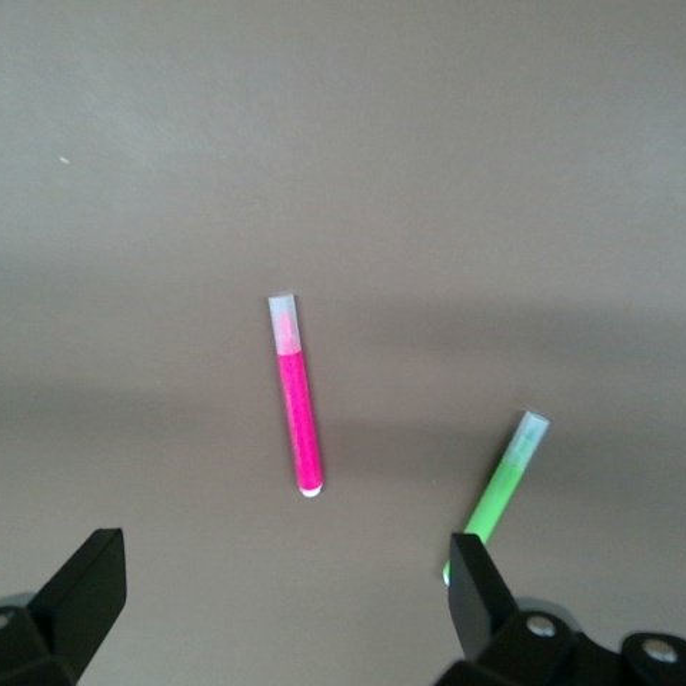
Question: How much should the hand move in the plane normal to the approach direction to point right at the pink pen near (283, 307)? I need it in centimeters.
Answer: left by 1.5 cm; up by 6.2 cm

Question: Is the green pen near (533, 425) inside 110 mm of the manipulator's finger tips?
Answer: nope

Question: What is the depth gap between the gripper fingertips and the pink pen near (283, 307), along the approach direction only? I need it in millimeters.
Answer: approximately 177 mm

